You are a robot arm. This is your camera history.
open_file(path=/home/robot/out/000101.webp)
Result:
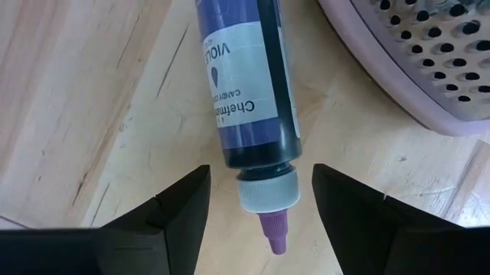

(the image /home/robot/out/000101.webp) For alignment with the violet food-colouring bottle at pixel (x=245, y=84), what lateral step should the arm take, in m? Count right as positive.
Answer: -0.010
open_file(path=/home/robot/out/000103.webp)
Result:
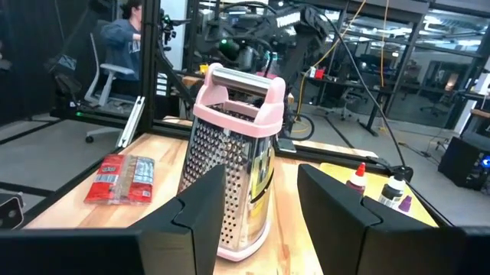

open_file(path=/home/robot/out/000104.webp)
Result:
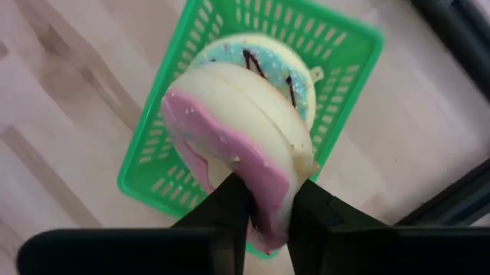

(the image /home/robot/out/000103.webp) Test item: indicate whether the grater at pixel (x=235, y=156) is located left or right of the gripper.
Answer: left
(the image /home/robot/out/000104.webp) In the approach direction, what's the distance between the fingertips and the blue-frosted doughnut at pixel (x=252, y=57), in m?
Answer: 0.055
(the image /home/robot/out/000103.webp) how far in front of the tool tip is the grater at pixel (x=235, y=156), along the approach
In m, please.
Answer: 0.188
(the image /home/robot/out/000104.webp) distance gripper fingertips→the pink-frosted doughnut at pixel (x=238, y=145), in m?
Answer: 0.038
